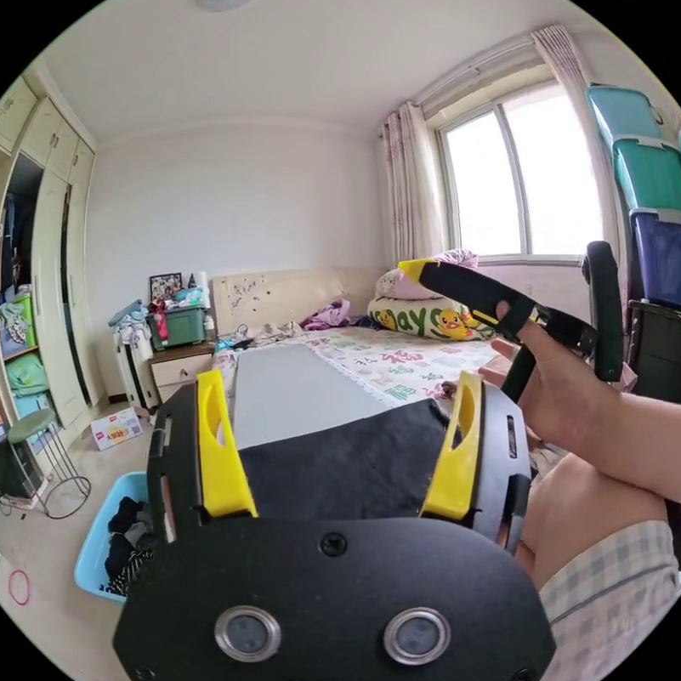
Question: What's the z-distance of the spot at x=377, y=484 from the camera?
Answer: 0.5 m

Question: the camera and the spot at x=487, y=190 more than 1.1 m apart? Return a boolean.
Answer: true

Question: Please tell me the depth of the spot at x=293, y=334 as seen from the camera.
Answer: 2.4 m

